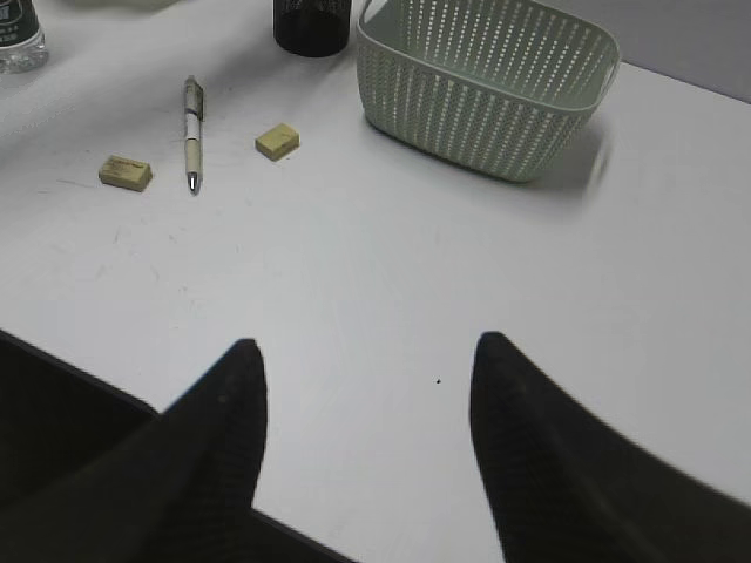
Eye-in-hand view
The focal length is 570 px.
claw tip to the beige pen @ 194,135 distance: 40 cm.
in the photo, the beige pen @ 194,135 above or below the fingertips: Above.
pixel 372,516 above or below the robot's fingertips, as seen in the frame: Below.
